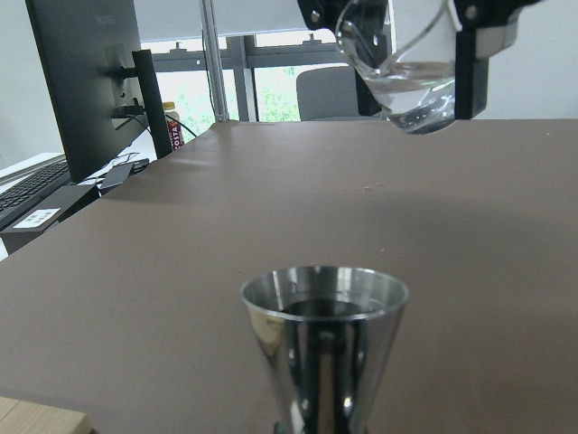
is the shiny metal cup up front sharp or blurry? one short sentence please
it looks a bit soft and blurry.
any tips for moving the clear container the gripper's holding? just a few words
keep it steady, avoid spilling
So how far away from us is the jigger at (324, 335) in this picture? Give it in m.
about 0.106 meters
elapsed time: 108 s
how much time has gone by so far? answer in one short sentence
108 seconds have gone by.
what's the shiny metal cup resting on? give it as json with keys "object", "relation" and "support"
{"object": "metal cup", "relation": "on", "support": "brown table"}
